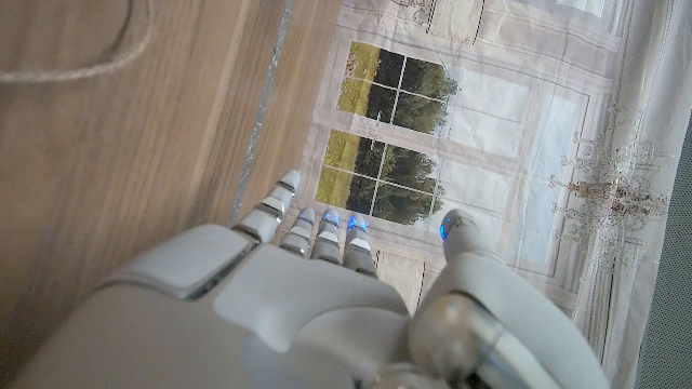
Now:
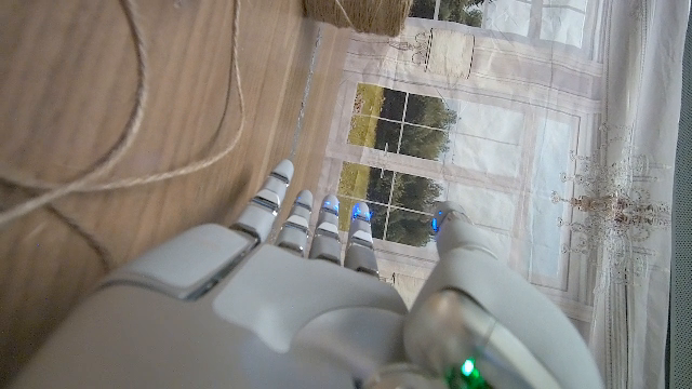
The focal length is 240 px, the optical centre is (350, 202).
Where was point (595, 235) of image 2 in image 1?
[589, 222]
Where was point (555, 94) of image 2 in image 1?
[566, 69]
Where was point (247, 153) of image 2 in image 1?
[182, 93]
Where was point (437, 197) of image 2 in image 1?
[429, 173]
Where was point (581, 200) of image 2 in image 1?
[579, 186]
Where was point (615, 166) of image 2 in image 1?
[619, 152]
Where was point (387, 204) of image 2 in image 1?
[376, 178]
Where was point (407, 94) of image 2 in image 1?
[405, 58]
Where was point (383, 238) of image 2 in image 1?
[369, 213]
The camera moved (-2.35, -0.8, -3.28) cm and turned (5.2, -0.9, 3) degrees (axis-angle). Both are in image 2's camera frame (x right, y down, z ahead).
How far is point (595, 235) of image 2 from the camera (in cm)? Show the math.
Same point in image 1: (589, 222)
Lens distortion: small
Corrected for the turn = (589, 222) rotated by (-5.2, 0.9, -3) degrees = (600, 232)
Shift in x = 600 − 595 = 5 px, too small to triangulate
Depth by eye ≈ 55.7 cm
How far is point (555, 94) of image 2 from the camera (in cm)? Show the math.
Same point in image 1: (566, 69)
Lens distortion: small, but non-square pixels can throw off triangulation
Depth by eye ≈ 59.5 cm
